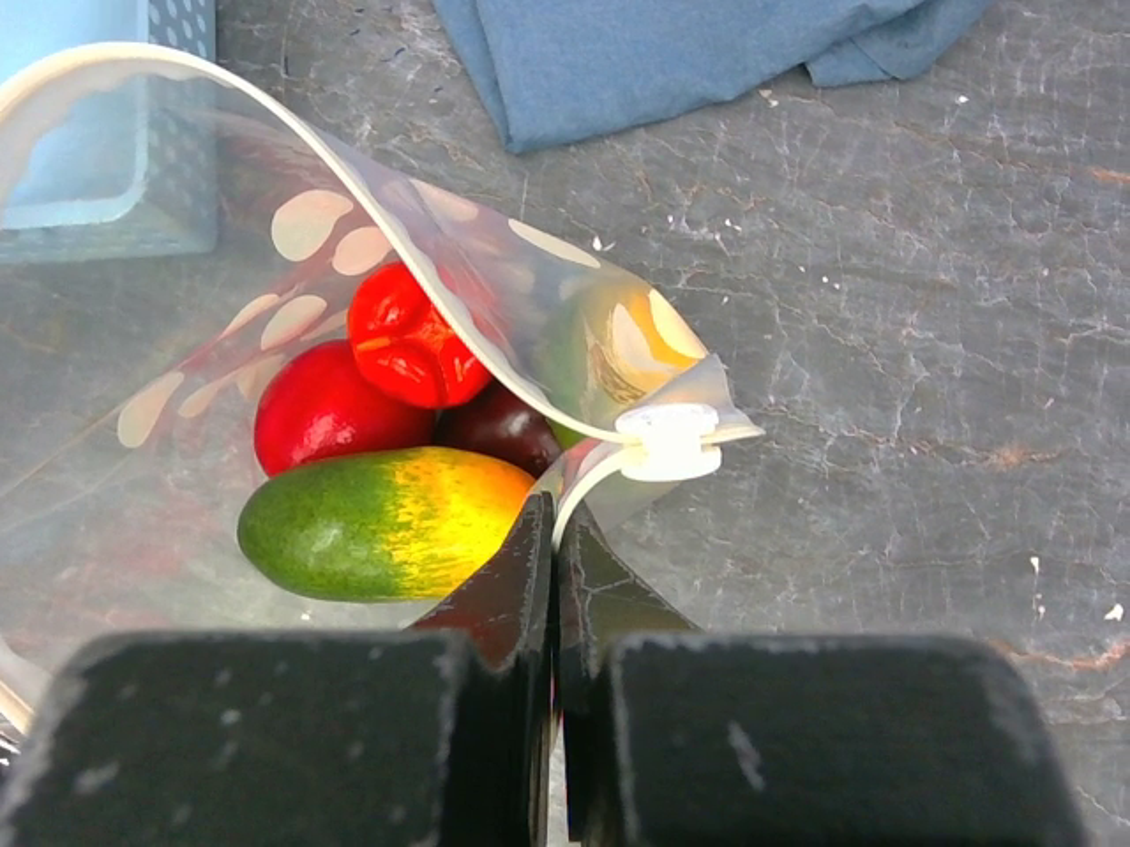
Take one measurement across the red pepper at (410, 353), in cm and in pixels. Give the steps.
True size ≈ 5.8 cm
Edge pixels: (359, 289), (451, 405)
Size in the image = √((451 − 359)² + (405 − 289)²) = 148 px
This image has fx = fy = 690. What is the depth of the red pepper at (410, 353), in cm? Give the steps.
Depth = focal length × true size / size in the image = 690 × 5.8 / 148 = 27.0 cm
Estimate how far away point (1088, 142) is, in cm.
37.9
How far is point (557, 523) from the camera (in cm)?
12.6
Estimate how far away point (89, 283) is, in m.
0.368
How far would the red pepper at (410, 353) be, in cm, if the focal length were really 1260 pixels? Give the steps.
Depth = focal length × true size / size in the image = 1260 × 5.8 / 148 = 49.4 cm
